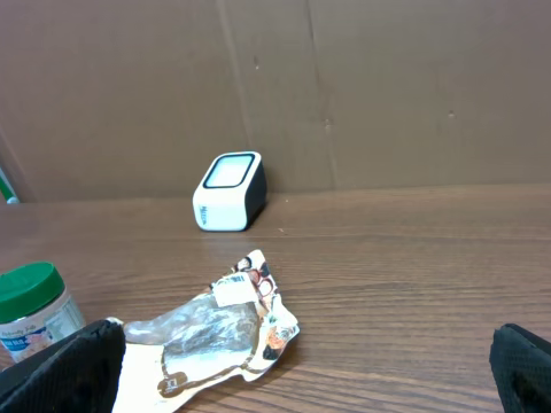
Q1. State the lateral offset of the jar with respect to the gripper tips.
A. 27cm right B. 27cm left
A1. B.

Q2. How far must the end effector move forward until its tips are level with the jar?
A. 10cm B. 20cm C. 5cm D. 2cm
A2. B.

